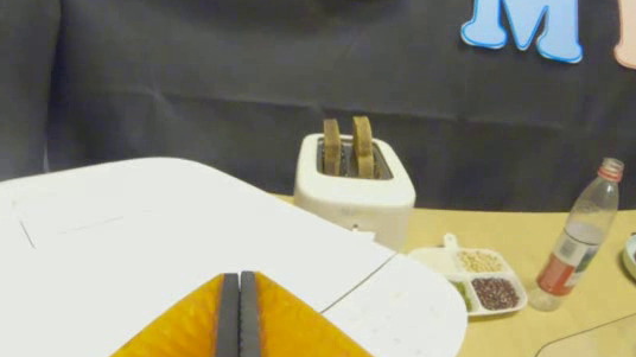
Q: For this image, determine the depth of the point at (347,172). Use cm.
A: ~48.6 centimeters
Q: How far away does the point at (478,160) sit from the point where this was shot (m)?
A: ~0.835 meters
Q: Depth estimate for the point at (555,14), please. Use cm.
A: ~70.8 centimeters
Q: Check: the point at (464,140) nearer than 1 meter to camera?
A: yes
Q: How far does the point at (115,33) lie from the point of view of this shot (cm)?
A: ~69.4 centimeters
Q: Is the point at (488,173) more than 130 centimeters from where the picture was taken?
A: no
